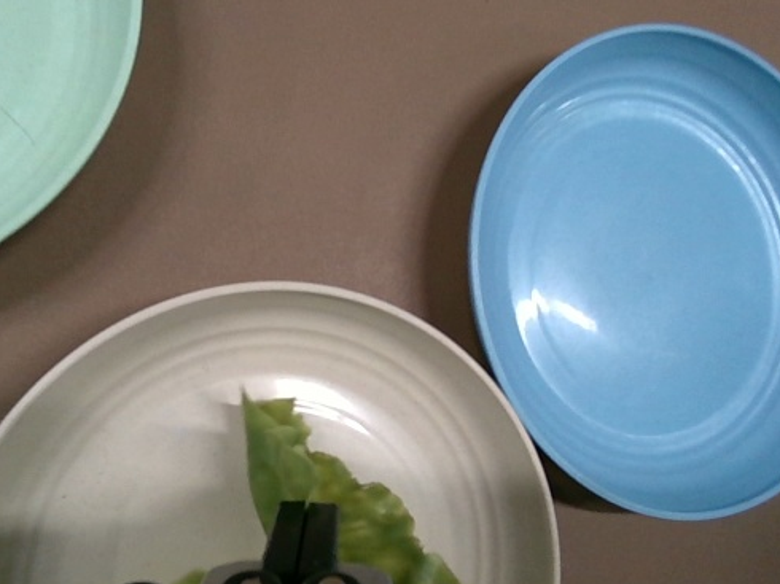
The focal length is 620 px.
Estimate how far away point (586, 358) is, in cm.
25.2
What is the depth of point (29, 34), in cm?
19.7
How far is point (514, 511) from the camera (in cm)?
22.3
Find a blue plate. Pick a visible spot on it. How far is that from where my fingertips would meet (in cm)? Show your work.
Where the fingertips would meet: at (306, 558), depth ≈ 16.4 cm
Blue plate: at (661, 215), depth ≈ 26.8 cm
Forward = object depth - fingertip depth = 26.8 - 16.4 = 10.4 cm
Right of the fingertips ≈ 14.8 cm
Down from the fingertips ≈ -11.0 cm
Total distance = √(forward² + right² + down²) = √(10.4² + 14.8² + (-11.0)²) = 21.2 cm
